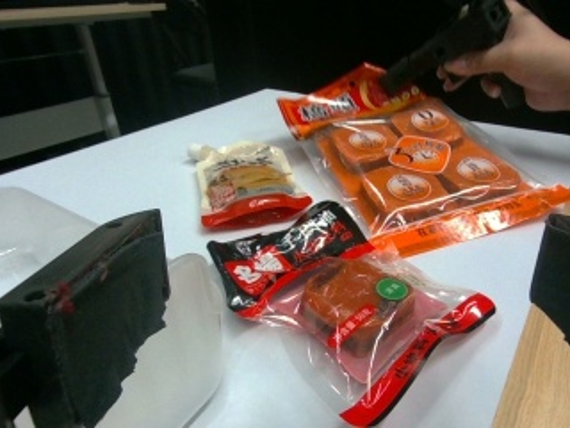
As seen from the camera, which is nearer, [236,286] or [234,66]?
[236,286]

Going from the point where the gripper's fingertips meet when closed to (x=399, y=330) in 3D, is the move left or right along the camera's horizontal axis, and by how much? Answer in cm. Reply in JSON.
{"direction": "right", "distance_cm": 4.1}

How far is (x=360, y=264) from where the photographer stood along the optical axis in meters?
0.236

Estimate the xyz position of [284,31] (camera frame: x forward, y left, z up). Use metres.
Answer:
(1.415, 0.001, 0.667)

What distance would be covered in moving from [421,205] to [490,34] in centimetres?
18.6

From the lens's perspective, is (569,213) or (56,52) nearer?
(569,213)

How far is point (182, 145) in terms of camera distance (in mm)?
490

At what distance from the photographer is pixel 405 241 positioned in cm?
28.0

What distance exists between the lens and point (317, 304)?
0.210 metres

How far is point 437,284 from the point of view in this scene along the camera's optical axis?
0.781 feet

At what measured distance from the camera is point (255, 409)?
0.182 m

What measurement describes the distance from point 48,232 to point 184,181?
152 mm

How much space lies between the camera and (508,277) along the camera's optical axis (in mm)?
245

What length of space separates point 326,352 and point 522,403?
101 mm

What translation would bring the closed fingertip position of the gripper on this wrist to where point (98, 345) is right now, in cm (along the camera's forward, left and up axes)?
(-4.5, 4.9, -1.4)

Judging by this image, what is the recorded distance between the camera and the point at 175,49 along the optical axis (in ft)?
7.986

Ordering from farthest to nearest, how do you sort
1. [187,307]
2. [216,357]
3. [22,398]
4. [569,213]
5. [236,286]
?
[569,213] → [236,286] → [216,357] → [187,307] → [22,398]

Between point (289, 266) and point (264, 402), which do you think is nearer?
point (264, 402)

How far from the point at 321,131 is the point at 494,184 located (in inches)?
7.16

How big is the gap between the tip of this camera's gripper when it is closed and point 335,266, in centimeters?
12.7

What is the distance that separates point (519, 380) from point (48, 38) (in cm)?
216.0

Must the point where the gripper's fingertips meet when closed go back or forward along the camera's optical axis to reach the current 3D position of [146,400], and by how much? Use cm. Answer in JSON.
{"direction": "forward", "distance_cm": 3.3}

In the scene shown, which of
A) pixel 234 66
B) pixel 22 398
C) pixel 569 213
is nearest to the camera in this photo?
pixel 22 398

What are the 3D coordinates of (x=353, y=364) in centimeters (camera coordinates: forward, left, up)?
(18.5, -3.3, -7.3)

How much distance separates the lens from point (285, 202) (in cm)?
31.8

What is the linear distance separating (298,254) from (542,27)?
1.042 ft

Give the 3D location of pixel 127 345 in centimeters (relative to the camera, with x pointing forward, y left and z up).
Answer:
(7.6, 3.0, -2.5)
